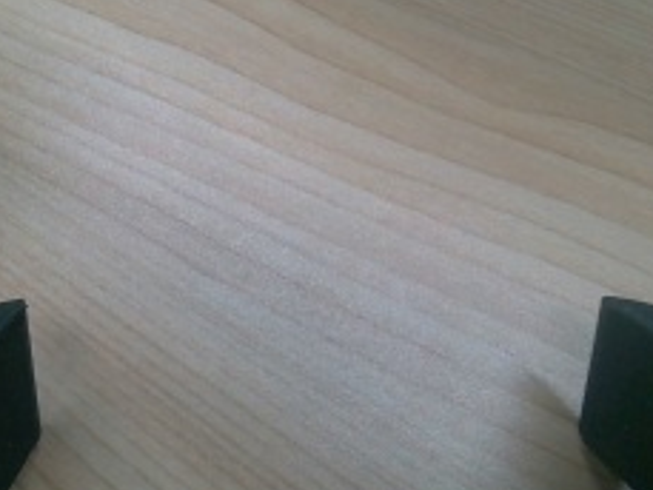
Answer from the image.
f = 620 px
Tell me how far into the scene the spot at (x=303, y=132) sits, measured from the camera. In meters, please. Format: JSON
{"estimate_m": 0.174}
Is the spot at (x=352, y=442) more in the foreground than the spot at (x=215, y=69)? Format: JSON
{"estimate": true}
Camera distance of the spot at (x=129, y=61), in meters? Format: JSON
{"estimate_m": 0.182}
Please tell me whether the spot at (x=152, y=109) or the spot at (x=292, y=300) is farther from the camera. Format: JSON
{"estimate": "spot at (x=152, y=109)"}
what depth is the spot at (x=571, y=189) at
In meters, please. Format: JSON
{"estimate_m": 0.172}
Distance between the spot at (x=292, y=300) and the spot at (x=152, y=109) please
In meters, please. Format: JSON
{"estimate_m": 0.071}
